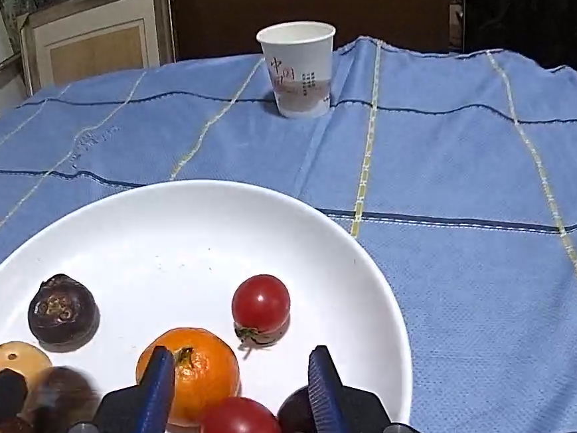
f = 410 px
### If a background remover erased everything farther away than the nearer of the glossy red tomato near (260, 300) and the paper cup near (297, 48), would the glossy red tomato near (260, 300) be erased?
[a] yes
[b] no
b

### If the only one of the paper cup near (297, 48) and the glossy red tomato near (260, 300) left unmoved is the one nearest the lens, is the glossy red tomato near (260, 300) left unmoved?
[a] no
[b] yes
b

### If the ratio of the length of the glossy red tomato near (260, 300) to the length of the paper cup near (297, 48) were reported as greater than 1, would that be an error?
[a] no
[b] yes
b

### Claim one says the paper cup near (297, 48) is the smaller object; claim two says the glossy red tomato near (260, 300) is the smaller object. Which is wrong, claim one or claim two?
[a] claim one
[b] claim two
a

